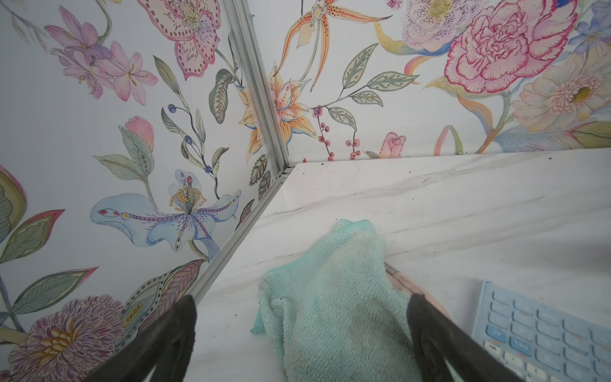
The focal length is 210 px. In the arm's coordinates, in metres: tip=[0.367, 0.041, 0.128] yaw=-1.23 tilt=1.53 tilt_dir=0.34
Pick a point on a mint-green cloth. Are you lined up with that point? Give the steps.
Mint-green cloth: at (329, 298)
Where the gripper would land, going straight down: below the image
Offset right in the image ≈ 0.009 m
Offset up in the image ≈ 0.041 m
Image right, in the arm's axes = (cos(yaw), sin(yaw)) = (cos(-1.23), sin(-1.23)) = (0.334, -0.942)
Image up, in the arm's axes = (-sin(yaw), cos(yaw)) = (0.942, 0.334)
Move = offset right * image right + offset up * image up = 0.009 * (0.334, -0.942) + 0.041 * (0.942, 0.334) = (0.042, 0.005) m
Goal = tip + move = (0.367, 0.041) + (0.042, 0.005) = (0.409, 0.046) m
Distance to move = sqrt(0.042^2 + 0.005^2) = 0.042 m
Lined up (within 0.02 m)? 0.042 >= 0.02, so no
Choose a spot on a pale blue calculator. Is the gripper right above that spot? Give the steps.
Pale blue calculator: at (545, 333)
Where the gripper would land, going straight down: below the image
Offset right in the image ≈ 0.155 m
Offset up in the image ≈ 0.026 m
Image right, in the arm's axes = (cos(yaw), sin(yaw)) = (cos(-1.23), sin(-1.23)) = (0.334, -0.942)
Image up, in the arm's axes = (-sin(yaw), cos(yaw)) = (0.942, 0.334)
Move = offset right * image right + offset up * image up = 0.155 * (0.334, -0.942) + 0.026 * (0.942, 0.334) = (0.076, -0.137) m
Goal = tip + move = (0.367, 0.041) + (0.076, -0.137) = (0.443, -0.096) m
Distance to move = sqrt(0.076^2 + (-0.137)^2) = 0.157 m
Lined up (within 0.02 m)? 0.157 >= 0.02, so no
